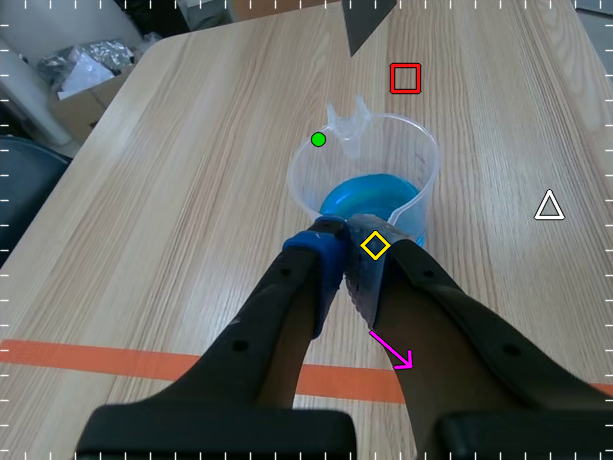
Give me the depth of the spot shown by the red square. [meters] 0.410
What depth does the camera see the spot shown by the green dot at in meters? 0.260
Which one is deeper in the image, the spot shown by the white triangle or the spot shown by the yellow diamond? spot shown by the white triangle
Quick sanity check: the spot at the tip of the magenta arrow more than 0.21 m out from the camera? nope
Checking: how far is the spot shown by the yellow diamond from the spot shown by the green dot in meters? 0.165
